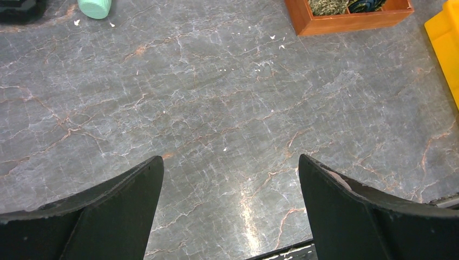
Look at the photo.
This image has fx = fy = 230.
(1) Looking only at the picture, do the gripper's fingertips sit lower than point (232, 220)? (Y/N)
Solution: N
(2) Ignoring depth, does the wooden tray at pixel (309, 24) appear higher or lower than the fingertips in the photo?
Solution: higher
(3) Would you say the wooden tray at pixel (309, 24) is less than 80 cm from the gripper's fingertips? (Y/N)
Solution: Y
